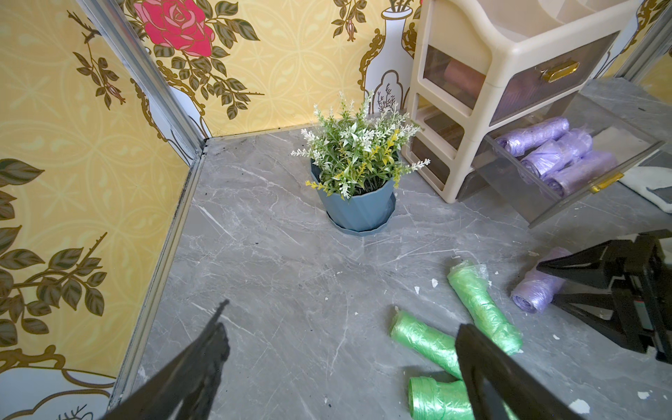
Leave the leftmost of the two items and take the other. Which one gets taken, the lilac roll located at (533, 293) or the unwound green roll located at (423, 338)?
the lilac roll

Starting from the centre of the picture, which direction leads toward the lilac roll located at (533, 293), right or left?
right

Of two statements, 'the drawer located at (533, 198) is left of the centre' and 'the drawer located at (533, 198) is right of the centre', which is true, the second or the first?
the second

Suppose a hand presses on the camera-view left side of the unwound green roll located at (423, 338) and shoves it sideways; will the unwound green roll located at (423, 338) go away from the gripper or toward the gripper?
away from the gripper

